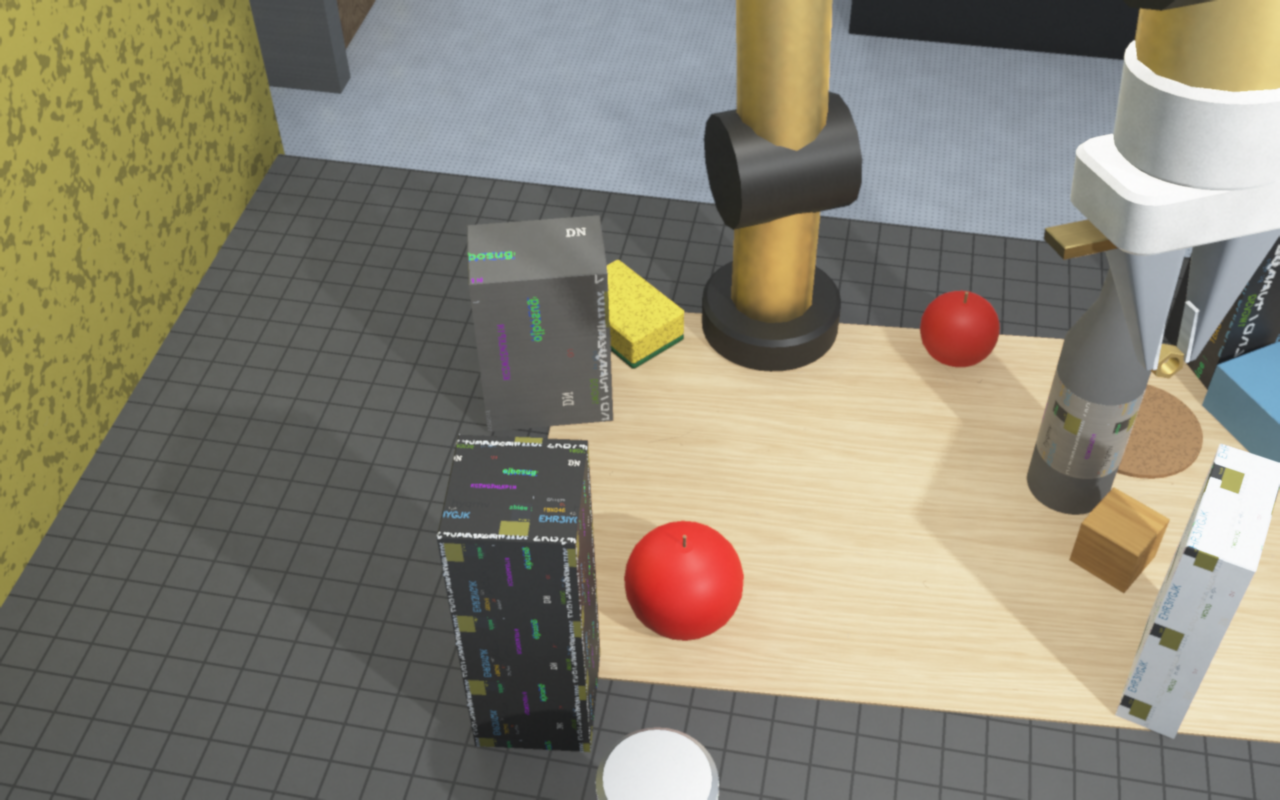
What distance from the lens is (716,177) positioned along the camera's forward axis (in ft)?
3.518

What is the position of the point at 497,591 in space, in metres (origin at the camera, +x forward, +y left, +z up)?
(0.796, 0.079, -0.106)

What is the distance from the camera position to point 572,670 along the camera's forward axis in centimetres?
84.8

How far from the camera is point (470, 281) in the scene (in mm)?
1000

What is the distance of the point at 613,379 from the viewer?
45.10 inches

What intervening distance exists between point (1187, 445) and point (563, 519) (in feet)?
1.806

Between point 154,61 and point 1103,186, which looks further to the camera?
point 154,61

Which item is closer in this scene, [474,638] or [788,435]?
[474,638]

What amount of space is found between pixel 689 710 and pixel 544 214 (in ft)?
1.723

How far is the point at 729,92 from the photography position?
9.428ft

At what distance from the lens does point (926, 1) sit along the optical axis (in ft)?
9.588

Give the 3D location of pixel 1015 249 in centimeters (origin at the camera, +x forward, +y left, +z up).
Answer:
(125.2, -32.6, 13.1)

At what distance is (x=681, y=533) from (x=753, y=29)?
34.2 cm

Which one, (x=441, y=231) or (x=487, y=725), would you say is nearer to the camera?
(x=487, y=725)

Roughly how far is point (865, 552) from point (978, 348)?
0.202 metres

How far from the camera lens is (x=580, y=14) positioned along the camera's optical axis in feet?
10.109

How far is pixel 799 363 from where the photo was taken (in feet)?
3.748
